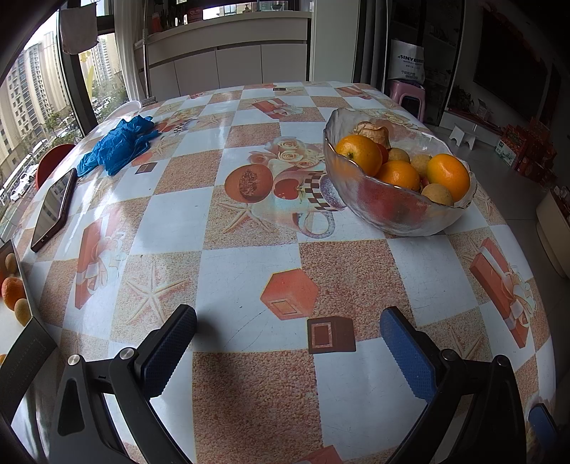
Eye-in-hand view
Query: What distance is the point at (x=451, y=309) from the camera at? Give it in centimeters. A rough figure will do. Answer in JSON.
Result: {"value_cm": 11}
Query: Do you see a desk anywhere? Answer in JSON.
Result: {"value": true}
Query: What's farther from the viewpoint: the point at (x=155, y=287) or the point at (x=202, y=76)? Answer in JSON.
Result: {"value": "point at (x=202, y=76)"}
